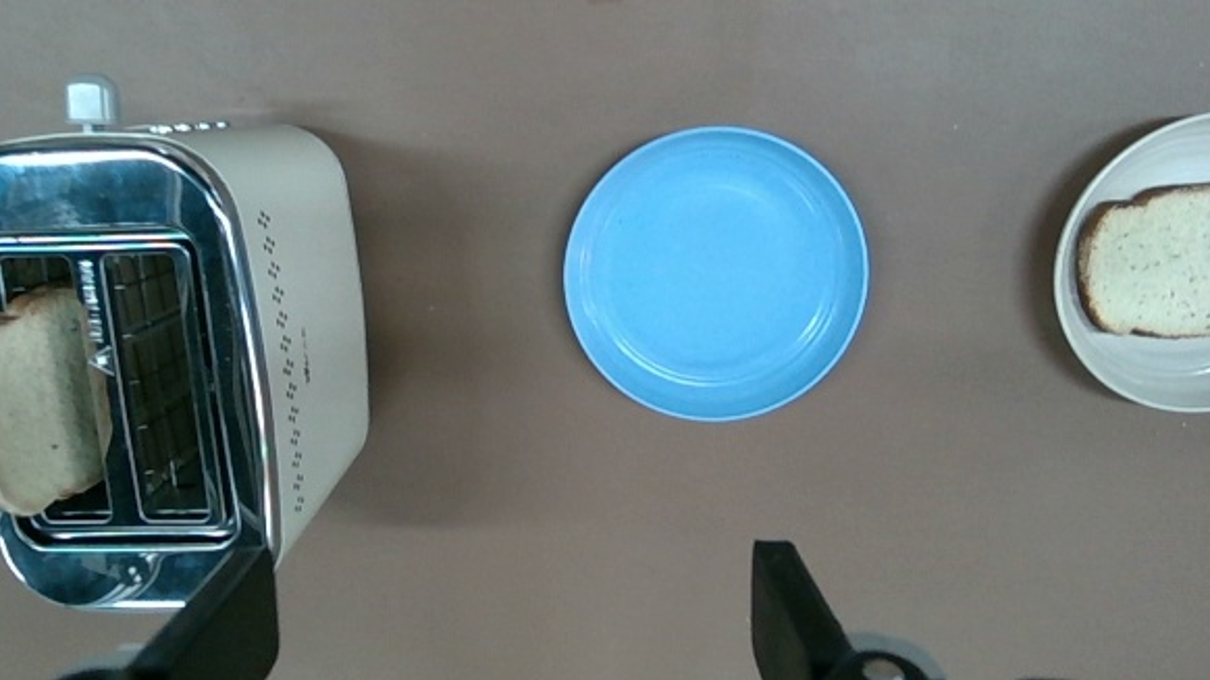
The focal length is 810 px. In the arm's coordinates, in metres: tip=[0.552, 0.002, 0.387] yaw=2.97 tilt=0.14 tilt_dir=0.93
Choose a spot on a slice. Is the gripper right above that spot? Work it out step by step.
Slice: pixel (25, 414)
Spot straight below the gripper: (590, 231)
Error right in the image ~ -0.260 m
Error up in the image ~ -0.051 m
Image right, in the arm's axes = (cos(yaw), sin(yaw)) = (cos(2.97), sin(2.97)) = (-0.985, 0.171)
Image up, in the arm's axes = (-sin(yaw), cos(yaw)) = (-0.171, -0.985)
Move = error right * image right + error up * image up = -0.260 * (-0.985, 0.171) + (-0.051) * (-0.171, -0.985) = (0.265, 0.006) m
Target = tip + move = (0.552, 0.002) + (0.265, 0.006) = (0.817, 0.008) m
Length of the move = sqrt(0.265**2 + 0.006**2) = 0.265 m
Lined up (within 0.02 m)? 0.265 >= 0.02, so no
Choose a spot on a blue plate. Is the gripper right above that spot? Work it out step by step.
Blue plate: pixel (718, 254)
Spot straight below the gripper: (590, 231)
Error right in the image ~ 0.086 m
Error up in the image ~ -0.020 m
Image right, in the arm's axes = (cos(yaw), sin(yaw)) = (cos(2.97), sin(2.97)) = (-0.985, 0.171)
Image up, in the arm's axes = (-sin(yaw), cos(yaw)) = (-0.171, -0.985)
Move = error right * image right + error up * image up = 0.086 * (-0.985, 0.171) + (-0.020) * (-0.171, -0.985) = (-0.081, 0.034) m
Target = tip + move = (0.552, 0.002) + (-0.081, 0.034) = (0.471, 0.036) m
Length of the move = sqrt((-0.081)**2 + 0.034**2) = 0.088 m
Lined up (within 0.02 m)? 0.088 >= 0.02, so no
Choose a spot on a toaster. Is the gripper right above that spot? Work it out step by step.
Toaster: pixel (200, 240)
Spot straight below the gripper: (590, 231)
Error right in the image ~ -0.175 m
Error up in the image ~ 0.027 m
Image right, in the arm's axes = (cos(yaw), sin(yaw)) = (cos(2.97), sin(2.97)) = (-0.985, 0.171)
Image up, in the arm's axes = (-sin(yaw), cos(yaw)) = (-0.171, -0.985)
Move = error right * image right + error up * image up = -0.175 * (-0.985, 0.171) + 0.027 * (-0.171, -0.985) = (0.168, -0.057) m
Target = tip + move = (0.552, 0.002) + (0.168, -0.057) = (0.720, -0.055) m
Length of the move = sqrt(0.168**2 + (-0.057)**2) = 0.177 m
Lined up (within 0.02 m)? 0.177 >= 0.02, so no
